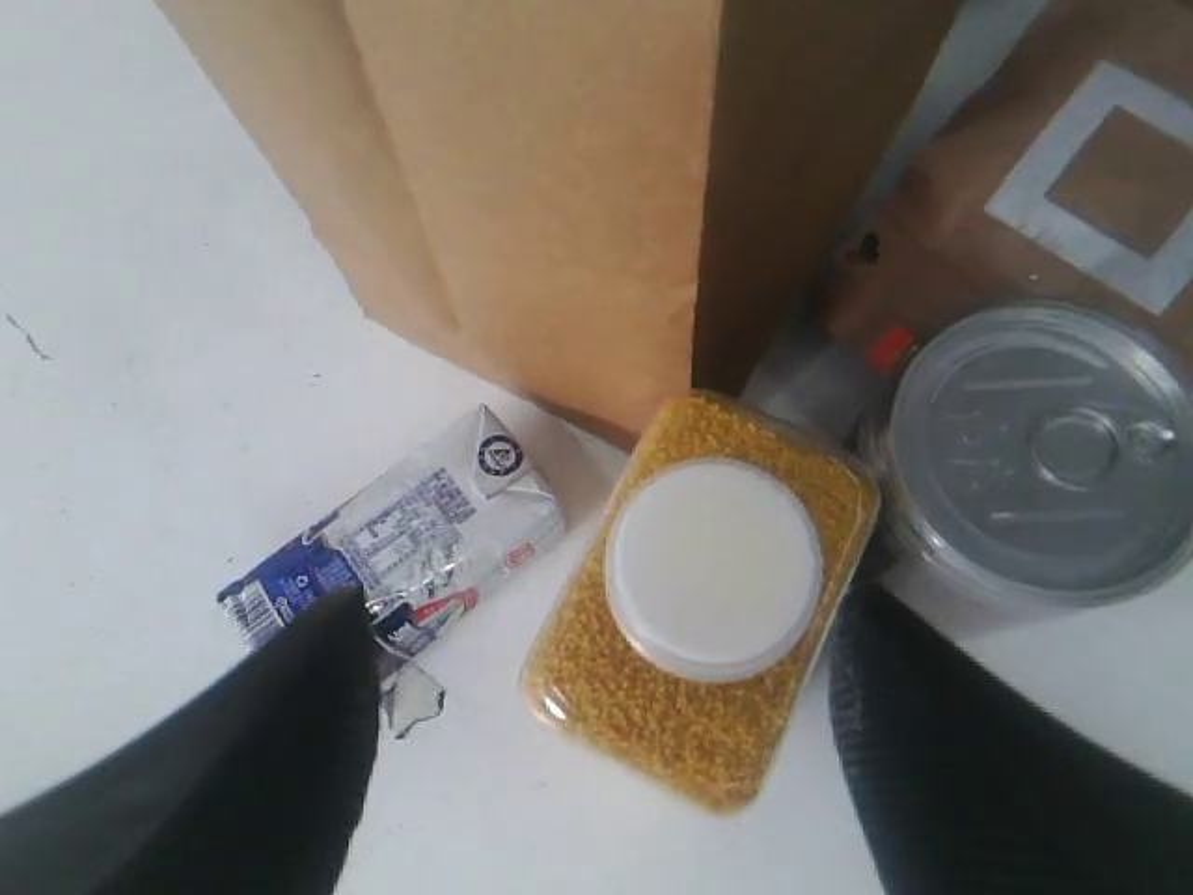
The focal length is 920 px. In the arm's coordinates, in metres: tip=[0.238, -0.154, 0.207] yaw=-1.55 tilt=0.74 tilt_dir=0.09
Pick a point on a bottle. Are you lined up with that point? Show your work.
Bottle: pixel (703, 597)
Where the gripper would land if lowered straight down: (623, 695)
Gap right in the image ≈ 0.016 m
Gap up in the image ≈ 0.015 m
Image right, in the arm's axes = (cos(yaw), sin(yaw)) = (cos(-1.55), sin(-1.55)) = (0.021, -1.000)
Image up, in the arm's axes = (-sin(yaw), cos(yaw)) = (1.000, 0.021)
Move = gap right * image right + gap up * image up = 0.016 * (0.021, -1.000) + 0.015 * (1.000, 0.021) = (0.015, -0.016) m
New position = tip + move = (0.238, -0.154) + (0.015, -0.016) = (0.253, -0.170) m
Distance to move = sqrt(0.015^2 + (-0.016)^2) = 0.022 m
Lined up (within 0.02 m)? 0.022 >= 0.02, so no
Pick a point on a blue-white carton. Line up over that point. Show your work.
Blue-white carton: pixel (401, 541)
Where the gripper would land if lowered straight down: (623, 695)
Gap right in the image ≈ -0.071 m
Gap up in the image ≈ 0.051 m
Image right, in the arm's axes = (cos(yaw), sin(yaw)) = (cos(-1.55), sin(-1.55)) = (0.021, -1.000)
Image up, in the arm's axes = (-sin(yaw), cos(yaw)) = (1.000, 0.021)
Move = gap right * image right + gap up * image up = -0.071 * (0.021, -1.000) + 0.051 * (1.000, 0.021) = (0.050, 0.072) m
New position = tip + move = (0.238, -0.154) + (0.050, 0.072) = (0.288, -0.082) m
Distance to move = sqrt(0.050^2 + 0.072^2) = 0.088 m
Lined up to begin with (within 0.02 m)? 0.088 >= 0.02, so no
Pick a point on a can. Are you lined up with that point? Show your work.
Can: pixel (1035, 457)
Where the gripper would land if lowered straight down: (623, 695)
Gap right in the image ≈ 0.097 m
Gap up in the image ≈ 0.055 m
Image right, in the arm's axes = (cos(yaw), sin(yaw)) = (cos(-1.55), sin(-1.55)) = (0.021, -1.000)
Image up, in the arm's axes = (-sin(yaw), cos(yaw)) = (1.000, 0.021)
Move = gap right * image right + gap up * image up = 0.097 * (0.021, -1.000) + 0.055 * (1.000, 0.021) = (0.057, -0.096) m
New position = tip + move = (0.238, -0.154) + (0.057, -0.096) = (0.295, -0.250) m
Distance to move = sqrt(0.057^2 + (-0.096)^2) = 0.112 m
Lined up (within 0.02 m)? 0.112 >= 0.02, so no
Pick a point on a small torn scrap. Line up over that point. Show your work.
Small torn scrap: pixel (412, 692)
Where the gripper would land if lowered straight down: (623, 695)
Gap right in the image ≈ -0.076 m
Gap up in the image ≈ 0.011 m
Image right, in the arm's axes = (cos(yaw), sin(yaw)) = (cos(-1.55), sin(-1.55)) = (0.021, -1.000)
Image up, in the arm's axes = (-sin(yaw), cos(yaw)) = (1.000, 0.021)
Move = gap right * image right + gap up * image up = -0.076 * (0.021, -1.000) + 0.011 * (1.000, 0.021) = (0.009, 0.076) m
New position = tip + move = (0.238, -0.154) + (0.009, 0.076) = (0.247, -0.078) m
Distance to move = sqrt(0.009^2 + 0.076^2) = 0.077 m
Lined up to begin with (within 0.02 m)? 0.077 >= 0.02, so no
